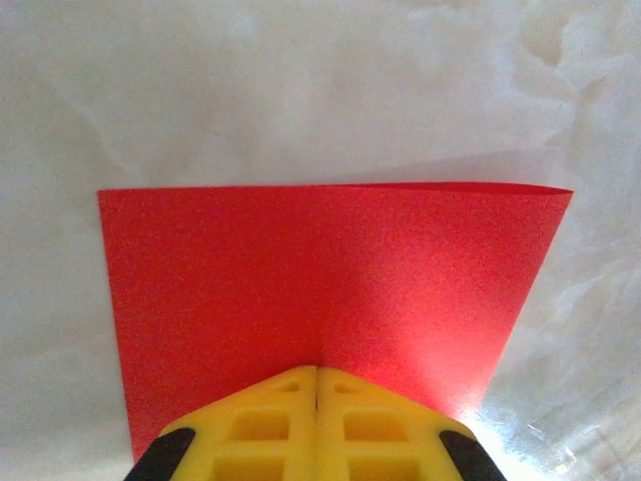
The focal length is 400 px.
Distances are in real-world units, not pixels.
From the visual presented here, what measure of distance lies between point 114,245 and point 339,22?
0.164ft

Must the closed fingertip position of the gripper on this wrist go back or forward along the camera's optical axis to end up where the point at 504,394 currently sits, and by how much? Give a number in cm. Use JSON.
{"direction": "forward", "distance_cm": 4.3}

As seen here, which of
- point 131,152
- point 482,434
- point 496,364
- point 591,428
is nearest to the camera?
point 131,152

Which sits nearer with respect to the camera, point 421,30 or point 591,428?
point 421,30

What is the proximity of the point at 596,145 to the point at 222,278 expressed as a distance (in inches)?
3.89

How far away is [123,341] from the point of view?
2.75 inches

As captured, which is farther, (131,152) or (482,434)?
(482,434)

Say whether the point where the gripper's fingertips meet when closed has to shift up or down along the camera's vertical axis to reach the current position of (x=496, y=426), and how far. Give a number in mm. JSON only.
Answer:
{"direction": "down", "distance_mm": 33}

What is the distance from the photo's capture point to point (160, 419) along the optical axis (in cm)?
8.1

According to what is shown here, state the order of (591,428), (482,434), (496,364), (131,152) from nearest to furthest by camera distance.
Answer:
(131,152) → (496,364) → (482,434) → (591,428)

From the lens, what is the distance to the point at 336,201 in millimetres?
74

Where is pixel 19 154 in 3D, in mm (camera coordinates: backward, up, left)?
(-53, 12, 40)

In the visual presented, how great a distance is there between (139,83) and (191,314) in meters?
0.040

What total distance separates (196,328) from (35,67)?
48 mm

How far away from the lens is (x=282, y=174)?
0.069 m

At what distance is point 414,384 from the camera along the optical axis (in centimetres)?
10.9

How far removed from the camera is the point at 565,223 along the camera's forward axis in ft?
0.357

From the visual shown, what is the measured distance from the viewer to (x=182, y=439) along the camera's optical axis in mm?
61

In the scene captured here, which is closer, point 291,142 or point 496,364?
point 291,142

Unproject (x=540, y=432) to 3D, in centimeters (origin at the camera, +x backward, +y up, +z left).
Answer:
(-16.4, -7.9, -9.5)

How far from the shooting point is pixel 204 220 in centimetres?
6.6

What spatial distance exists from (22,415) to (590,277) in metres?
0.154

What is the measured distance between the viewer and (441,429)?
0.064m

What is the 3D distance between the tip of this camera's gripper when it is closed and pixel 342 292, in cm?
2.6

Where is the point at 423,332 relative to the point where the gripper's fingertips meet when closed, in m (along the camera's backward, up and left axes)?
(-0.006, 0.012, -0.027)

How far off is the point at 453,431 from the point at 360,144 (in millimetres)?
52

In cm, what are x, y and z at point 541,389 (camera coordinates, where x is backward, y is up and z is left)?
(-14.7, -5.5, -8.6)
